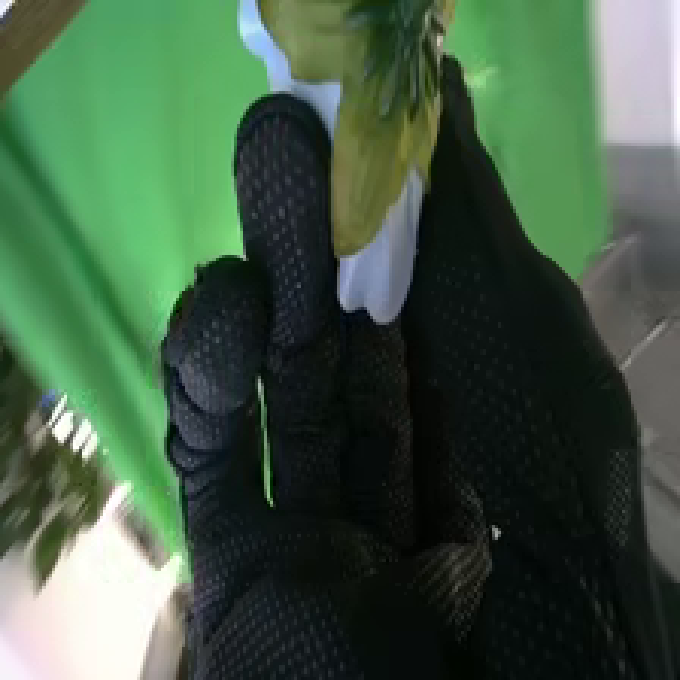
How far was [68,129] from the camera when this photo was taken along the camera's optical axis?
96.0 centimetres

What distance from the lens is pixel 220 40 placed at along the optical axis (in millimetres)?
985

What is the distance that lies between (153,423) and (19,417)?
1.65m

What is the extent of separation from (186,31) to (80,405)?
746mm

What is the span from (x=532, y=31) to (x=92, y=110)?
1373mm

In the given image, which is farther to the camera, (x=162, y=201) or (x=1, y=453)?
(x=1, y=453)

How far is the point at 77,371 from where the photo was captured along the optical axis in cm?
108.6

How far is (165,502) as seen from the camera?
3.968ft

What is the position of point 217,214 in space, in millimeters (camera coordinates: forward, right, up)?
(1069, -394, 218)

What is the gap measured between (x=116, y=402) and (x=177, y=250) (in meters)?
0.37

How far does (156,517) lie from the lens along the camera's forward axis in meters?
1.21

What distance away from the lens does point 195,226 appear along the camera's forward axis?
1.06m

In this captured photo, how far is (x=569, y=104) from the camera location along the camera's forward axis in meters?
1.21

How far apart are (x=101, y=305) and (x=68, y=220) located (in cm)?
16.5

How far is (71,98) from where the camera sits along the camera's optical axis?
947mm

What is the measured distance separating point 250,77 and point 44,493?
7.436 feet

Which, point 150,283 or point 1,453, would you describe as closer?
point 150,283

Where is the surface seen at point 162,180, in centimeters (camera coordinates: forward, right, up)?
(102.4, -54.3, 26.6)

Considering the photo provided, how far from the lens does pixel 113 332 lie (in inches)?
43.43

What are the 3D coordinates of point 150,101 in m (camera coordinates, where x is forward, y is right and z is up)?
(0.982, -0.557, 0.384)
